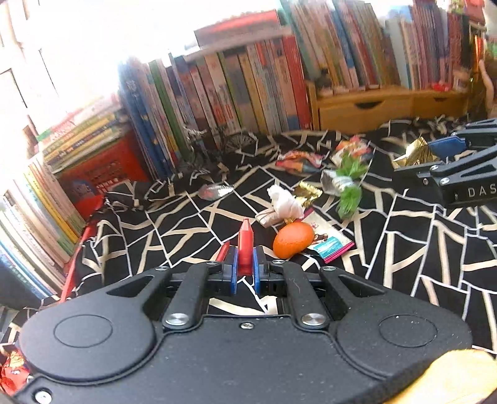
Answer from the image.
Would a stick that only spans the distance from the camera to the white tissue be long enough to touch the gold foil wrapper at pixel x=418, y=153 from the camera?
1. yes
2. no
Answer:
1.
To increase the gap between the white tissue and the gold foil wrapper by moving only the white tissue, do I sweep it right or left in the image?
1. left
2. right
Answer:
1.
Taking x as the pixel column, increasing rightward, which object would argmin over x return: the white tissue or the gold foil wrapper?
1. the white tissue
2. the gold foil wrapper
Answer:
1.
If the lens is focused on the white tissue, should I tell the photographer to turn the focus farther or nearer to sharpen the gold foil wrapper?
1. farther
2. nearer
Answer:
2.
